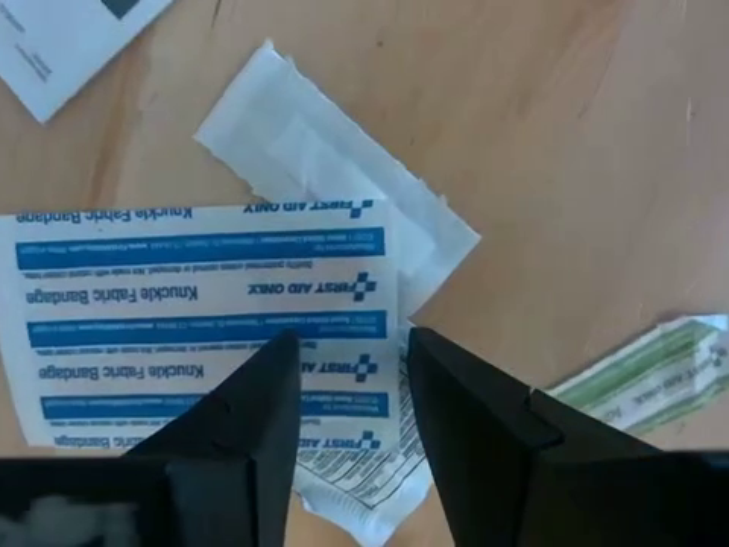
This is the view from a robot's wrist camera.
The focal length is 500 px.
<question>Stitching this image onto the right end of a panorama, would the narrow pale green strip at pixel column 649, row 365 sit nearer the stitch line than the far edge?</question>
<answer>no</answer>
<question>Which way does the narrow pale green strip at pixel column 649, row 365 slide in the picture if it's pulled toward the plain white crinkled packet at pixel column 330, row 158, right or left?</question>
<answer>left</answer>
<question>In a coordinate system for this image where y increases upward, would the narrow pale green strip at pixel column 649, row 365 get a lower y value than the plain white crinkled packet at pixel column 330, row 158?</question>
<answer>yes</answer>
